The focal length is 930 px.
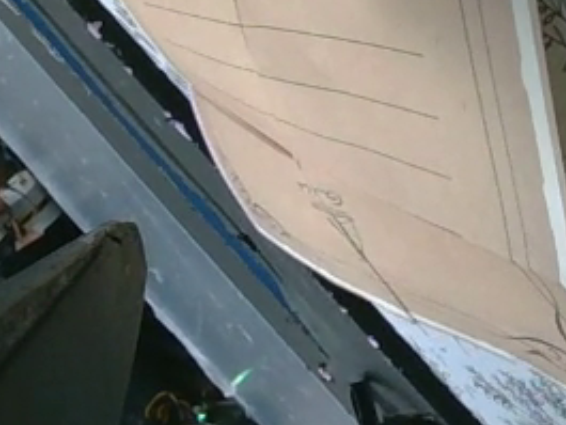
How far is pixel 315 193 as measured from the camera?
0.875 feet

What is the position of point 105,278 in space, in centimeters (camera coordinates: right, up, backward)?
(-2.4, -0.9, -13.1)

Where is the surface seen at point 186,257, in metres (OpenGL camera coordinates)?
(-0.052, -0.024, -0.525)

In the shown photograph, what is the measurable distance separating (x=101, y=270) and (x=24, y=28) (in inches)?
13.45

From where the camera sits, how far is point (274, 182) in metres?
0.291

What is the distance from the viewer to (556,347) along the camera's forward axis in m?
0.207

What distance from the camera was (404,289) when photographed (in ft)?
0.853

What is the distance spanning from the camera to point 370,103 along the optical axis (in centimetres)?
20.1

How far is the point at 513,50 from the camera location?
144mm

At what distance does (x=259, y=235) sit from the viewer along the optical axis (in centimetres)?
37.0

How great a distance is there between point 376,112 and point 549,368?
0.075 meters

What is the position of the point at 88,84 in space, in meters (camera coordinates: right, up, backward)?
(-0.085, 0.057, -0.413)

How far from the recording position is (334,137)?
232 millimetres

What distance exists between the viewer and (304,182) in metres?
0.270
